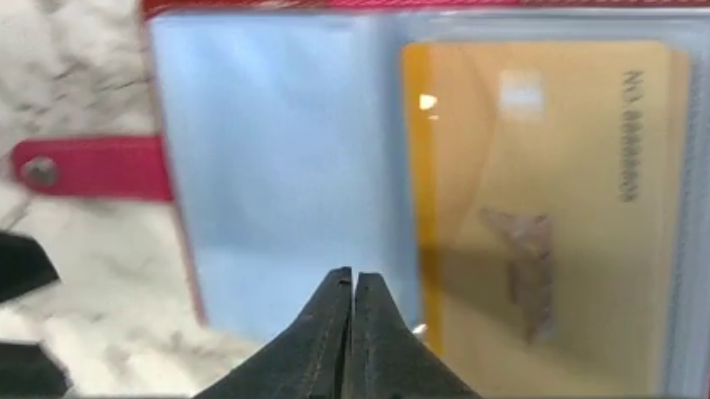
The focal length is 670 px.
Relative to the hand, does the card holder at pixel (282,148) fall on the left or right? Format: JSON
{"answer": "left"}

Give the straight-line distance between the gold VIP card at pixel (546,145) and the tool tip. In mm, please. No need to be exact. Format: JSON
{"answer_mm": 52}

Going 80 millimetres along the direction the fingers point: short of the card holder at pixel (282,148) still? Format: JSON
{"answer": false}

